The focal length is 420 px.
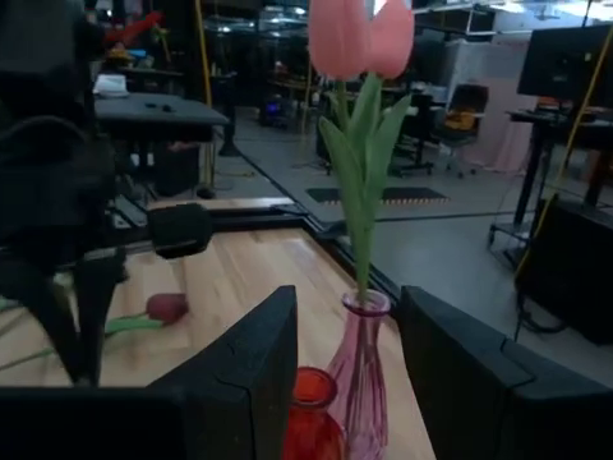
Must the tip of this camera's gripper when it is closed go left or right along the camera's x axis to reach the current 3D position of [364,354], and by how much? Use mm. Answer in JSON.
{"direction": "right", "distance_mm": 27}

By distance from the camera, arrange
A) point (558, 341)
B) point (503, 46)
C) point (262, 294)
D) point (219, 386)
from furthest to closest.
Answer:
point (503, 46) > point (558, 341) > point (262, 294) > point (219, 386)

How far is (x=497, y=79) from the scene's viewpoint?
4669 mm

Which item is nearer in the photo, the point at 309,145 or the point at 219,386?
the point at 219,386

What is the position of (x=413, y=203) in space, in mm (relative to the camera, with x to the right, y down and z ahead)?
(952, -234, 3685)

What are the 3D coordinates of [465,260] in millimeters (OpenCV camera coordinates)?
(1030, 194, 2663)

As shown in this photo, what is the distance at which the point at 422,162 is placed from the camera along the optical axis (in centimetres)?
485.1

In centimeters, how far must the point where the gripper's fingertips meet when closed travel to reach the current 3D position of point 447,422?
3.9

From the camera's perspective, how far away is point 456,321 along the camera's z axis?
3.22 inches

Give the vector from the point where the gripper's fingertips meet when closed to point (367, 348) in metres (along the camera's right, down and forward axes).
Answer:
(0.029, 0.061, 0.172)

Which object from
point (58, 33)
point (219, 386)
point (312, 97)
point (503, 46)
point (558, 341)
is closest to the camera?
point (219, 386)

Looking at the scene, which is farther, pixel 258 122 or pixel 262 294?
pixel 258 122

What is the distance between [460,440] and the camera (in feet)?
0.24

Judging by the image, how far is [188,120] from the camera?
1.03 metres

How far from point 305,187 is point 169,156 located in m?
1.20

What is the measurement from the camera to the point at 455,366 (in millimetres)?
73

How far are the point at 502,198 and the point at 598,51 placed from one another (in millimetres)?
2054

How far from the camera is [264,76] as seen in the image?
514.8 centimetres

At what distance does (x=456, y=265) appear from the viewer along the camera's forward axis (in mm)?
2592

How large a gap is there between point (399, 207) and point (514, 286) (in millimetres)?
1382

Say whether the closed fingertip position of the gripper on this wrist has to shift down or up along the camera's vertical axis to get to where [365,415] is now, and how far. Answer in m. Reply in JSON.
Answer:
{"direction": "down", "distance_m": 0.113}

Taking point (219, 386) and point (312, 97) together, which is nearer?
point (219, 386)

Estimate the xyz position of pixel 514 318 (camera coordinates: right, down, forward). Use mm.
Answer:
(1042, 446, 2052)

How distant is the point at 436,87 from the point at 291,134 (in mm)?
1886

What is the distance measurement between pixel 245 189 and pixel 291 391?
3.42 metres

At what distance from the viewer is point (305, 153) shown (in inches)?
191.36

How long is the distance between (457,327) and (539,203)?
251.5 cm
